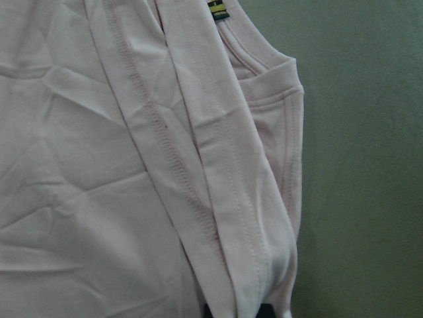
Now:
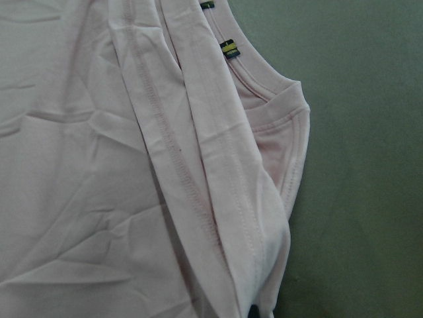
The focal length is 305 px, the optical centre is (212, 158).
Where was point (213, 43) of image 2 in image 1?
[202, 3]
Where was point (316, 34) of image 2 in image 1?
[315, 4]
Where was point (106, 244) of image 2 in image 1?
[49, 225]
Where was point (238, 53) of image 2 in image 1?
[227, 15]
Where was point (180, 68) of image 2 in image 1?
[161, 26]
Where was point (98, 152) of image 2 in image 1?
[50, 114]
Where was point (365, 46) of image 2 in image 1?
[368, 21]
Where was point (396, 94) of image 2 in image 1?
[401, 75]
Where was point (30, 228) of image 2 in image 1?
out of view
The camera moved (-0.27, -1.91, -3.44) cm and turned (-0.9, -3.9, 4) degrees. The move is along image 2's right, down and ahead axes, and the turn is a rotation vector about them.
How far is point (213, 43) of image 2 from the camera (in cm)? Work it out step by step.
In image 1: (202, 3)
Lens distortion: small
With the camera's turn undone = (202, 3) rotated by (0.9, 3.9, -4) degrees = (212, -3)
Disparity in y = -3 − 43 = -46 px
Pixels from centre = -3 − 158 = -161 px
Depth = (focal length × move down − pixels from centre × move ahead) ÷ disparity = (305 × (-1.91) − (-161) × (-3.44)) ÷ (-46) = (-582.55 − 553.84) ÷ (-46) = -1136.39 ÷ (-46) = 24.7 cm
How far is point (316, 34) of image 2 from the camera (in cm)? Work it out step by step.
In image 1: (315, 4)
Lens distortion: small
With the camera's turn undone = (315, 4) rotated by (0.9, 3.9, -4) degrees = (328, -14)
Disparity in y = -14 − 34 = -48 px
Pixels from centre = -14 − 158 = -172 px
Depth = (focal length × move down − pixels from centre × move ahead) ÷ disparity = (305 × (-1.91) − (-172) × (-3.44)) ÷ (-48) = (-582.55 − 591.68) ÷ (-48) = -1174.23 ÷ (-48) = 24.5 cm
